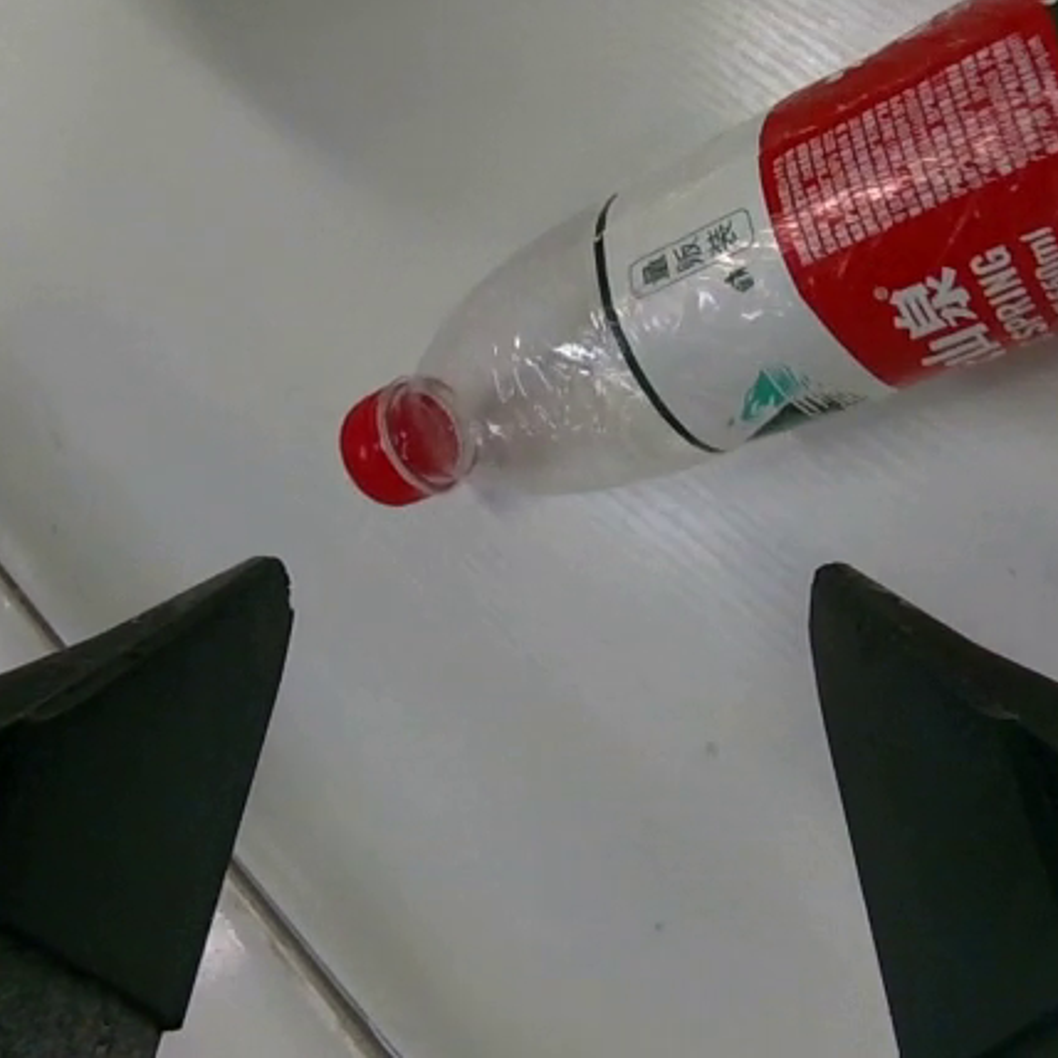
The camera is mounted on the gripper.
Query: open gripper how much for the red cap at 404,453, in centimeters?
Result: 3.2 cm
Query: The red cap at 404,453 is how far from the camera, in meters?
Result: 0.249 m
